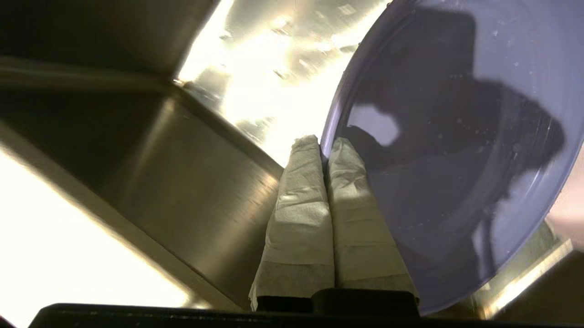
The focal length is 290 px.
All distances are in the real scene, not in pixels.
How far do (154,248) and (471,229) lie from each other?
0.636ft

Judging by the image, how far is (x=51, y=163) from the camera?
0.17 m

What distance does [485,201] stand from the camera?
188mm

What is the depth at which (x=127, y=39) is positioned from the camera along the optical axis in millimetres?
276

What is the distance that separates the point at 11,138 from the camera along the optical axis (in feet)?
0.54

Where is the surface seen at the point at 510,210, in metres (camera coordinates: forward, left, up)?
(0.186, -0.137, -0.029)

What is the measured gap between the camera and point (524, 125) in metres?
0.18

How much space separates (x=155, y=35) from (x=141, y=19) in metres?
0.02

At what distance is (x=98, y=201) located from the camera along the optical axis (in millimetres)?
165

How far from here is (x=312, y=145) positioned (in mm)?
119

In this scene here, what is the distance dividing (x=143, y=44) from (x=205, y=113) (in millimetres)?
106

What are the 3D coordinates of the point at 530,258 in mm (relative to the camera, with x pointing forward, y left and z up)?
(331, -268, -107)

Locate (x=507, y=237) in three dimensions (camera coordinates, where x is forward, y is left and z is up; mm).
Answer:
(186, -135, -46)

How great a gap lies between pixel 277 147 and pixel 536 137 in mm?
256

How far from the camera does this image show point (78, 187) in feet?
0.54

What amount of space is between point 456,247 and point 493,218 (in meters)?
0.03

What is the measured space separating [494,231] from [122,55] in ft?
1.14

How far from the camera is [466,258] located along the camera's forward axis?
18.4cm
